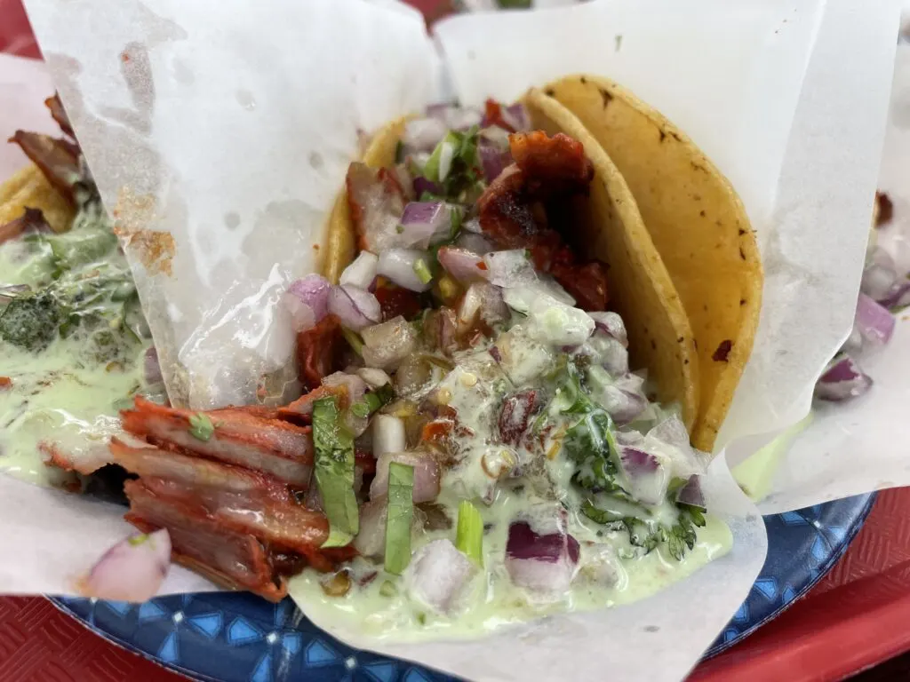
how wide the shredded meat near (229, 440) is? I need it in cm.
1.2 centimeters
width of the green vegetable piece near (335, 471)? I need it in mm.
8 millimeters
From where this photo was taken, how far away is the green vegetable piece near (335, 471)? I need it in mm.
213 millimeters
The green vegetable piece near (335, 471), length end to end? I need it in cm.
3.4 centimeters
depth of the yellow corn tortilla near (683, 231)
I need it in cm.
24.3 centimeters
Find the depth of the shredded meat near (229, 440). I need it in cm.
20.8 centimeters
